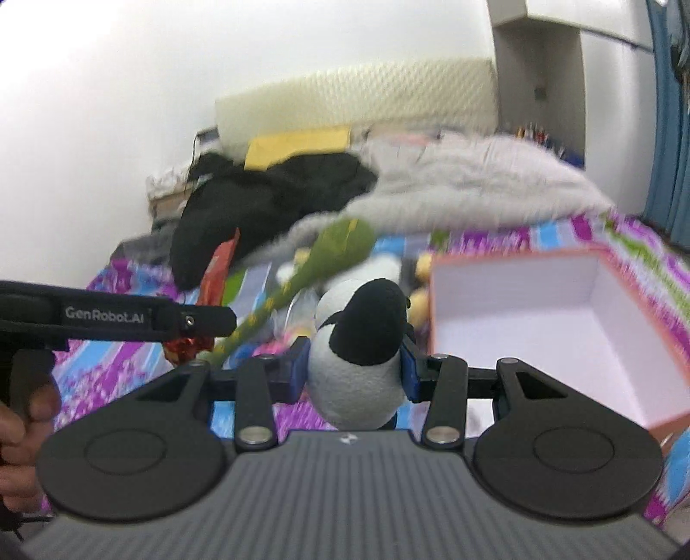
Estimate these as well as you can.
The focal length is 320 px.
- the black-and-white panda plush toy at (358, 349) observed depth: 11 cm
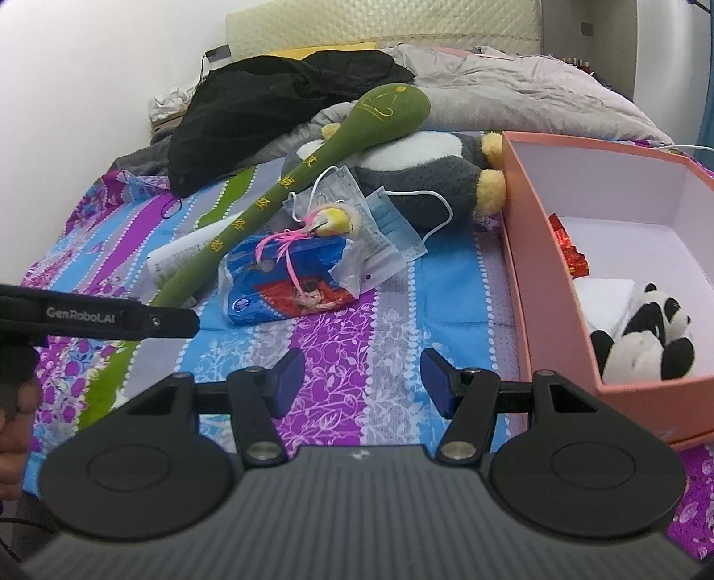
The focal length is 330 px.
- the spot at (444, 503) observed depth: 4 cm
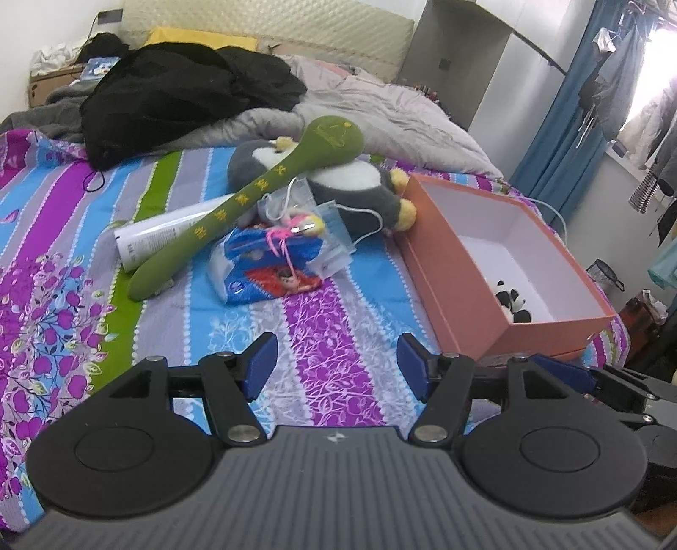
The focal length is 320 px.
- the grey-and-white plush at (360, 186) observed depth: 49 cm
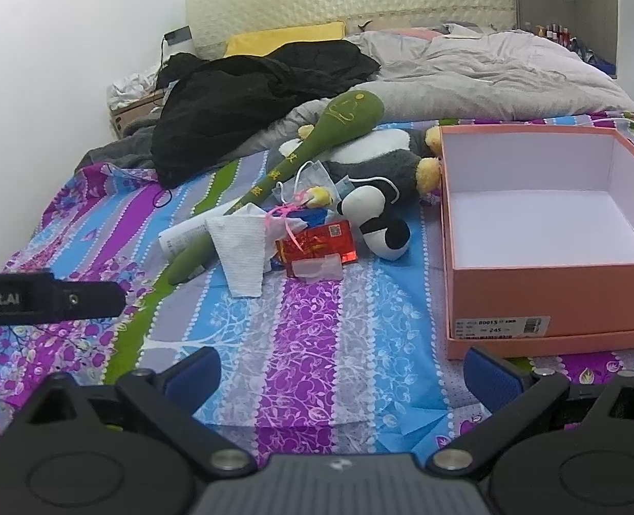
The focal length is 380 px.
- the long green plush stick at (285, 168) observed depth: 58 cm
